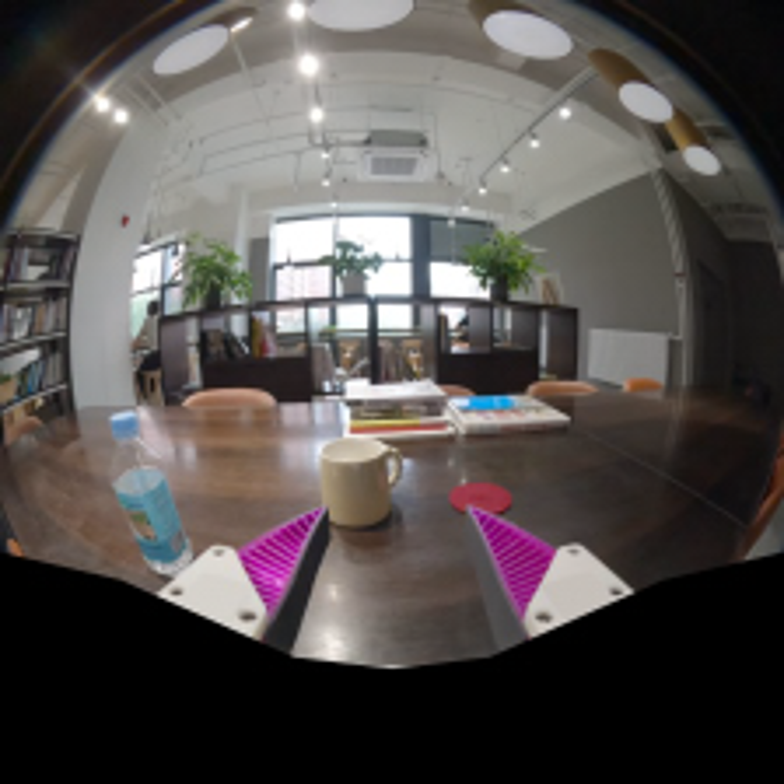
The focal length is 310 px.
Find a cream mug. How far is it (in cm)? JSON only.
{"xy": [362, 481], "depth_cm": 33.5}
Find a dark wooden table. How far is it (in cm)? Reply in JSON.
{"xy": [211, 474], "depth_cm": 45.8}
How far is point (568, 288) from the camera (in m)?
4.147
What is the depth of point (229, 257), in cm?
166.2
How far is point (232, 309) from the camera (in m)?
1.616
